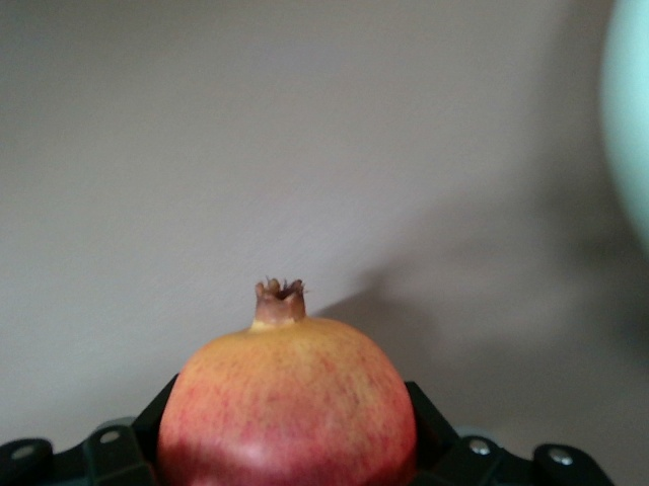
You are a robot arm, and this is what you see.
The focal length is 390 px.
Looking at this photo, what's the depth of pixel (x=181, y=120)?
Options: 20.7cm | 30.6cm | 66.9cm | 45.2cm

20.7cm

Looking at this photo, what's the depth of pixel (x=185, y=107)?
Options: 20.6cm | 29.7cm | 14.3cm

20.6cm

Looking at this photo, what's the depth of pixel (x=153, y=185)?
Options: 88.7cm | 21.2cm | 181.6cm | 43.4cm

21.2cm

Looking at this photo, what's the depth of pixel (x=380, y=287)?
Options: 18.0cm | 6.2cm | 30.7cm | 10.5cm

18.0cm

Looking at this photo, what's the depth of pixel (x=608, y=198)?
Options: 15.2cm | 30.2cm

15.2cm

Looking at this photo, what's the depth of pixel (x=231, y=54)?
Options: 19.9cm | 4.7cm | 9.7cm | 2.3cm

19.9cm

